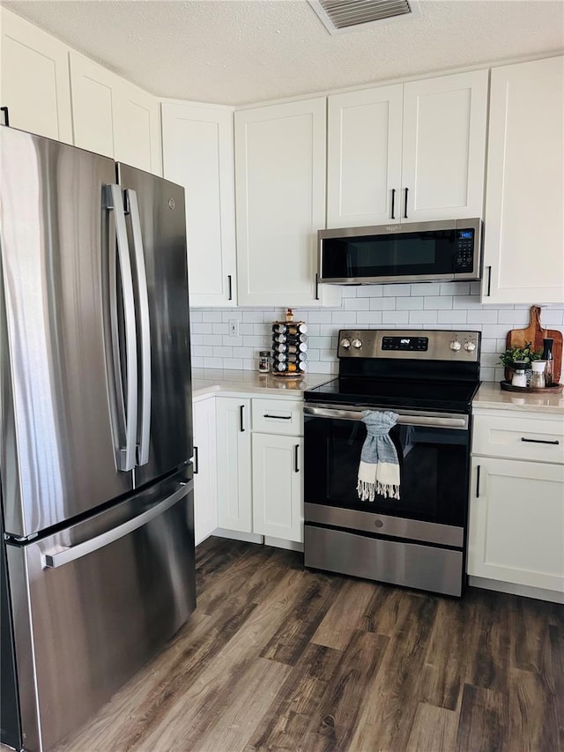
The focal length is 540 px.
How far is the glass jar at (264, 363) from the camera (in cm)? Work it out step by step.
Opposite edges: (264, 350), (264, 373)
True span: about 13.9 cm
Apparent span = 373 - 350 = 23 px
Distance from the camera = focal length * true span / apparent span = 540 * 13.9 / 23 = 326.3 cm
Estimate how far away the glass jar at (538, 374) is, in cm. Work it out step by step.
Opposite edges: (538, 360), (537, 388)
True span: about 13.4 cm
Apparent span = sqrt((538 - 537)^2 + (388 - 360)^2) = 28 px
Distance from the camera = focal length * true span / apparent span = 540 * 13.4 / 28 = 258.4 cm
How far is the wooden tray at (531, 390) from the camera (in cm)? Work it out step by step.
Opposite edges: (500, 385), (563, 388)
True span: about 30.1 cm
Apparent span = sqrt((563 - 500)^2 + (388 - 385)^2) = 63 px
Distance from the camera = focal length * true span / apparent span = 540 * 30.1 / 63 = 258.0 cm
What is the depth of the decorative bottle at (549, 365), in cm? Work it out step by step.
Opposite edges: (547, 337), (547, 386)
True span: about 23.5 cm
Apparent span = 386 - 337 = 49 px
Distance from the camera = focal length * true span / apparent span = 540 * 23.5 / 49 = 259.0 cm
